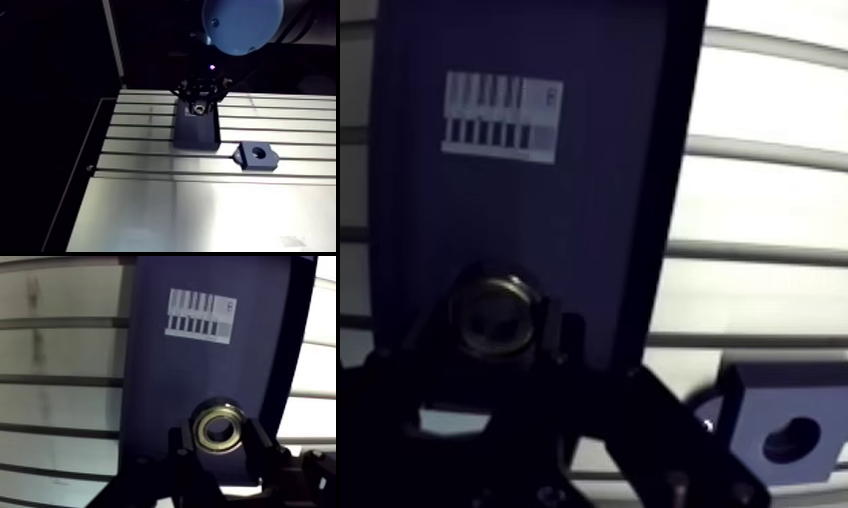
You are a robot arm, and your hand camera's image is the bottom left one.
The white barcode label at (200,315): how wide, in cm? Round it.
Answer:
5 cm
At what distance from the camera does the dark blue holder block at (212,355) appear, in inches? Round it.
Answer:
9 in
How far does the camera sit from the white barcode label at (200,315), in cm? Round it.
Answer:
21 cm
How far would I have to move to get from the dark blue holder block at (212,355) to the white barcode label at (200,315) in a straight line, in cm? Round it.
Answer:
3 cm
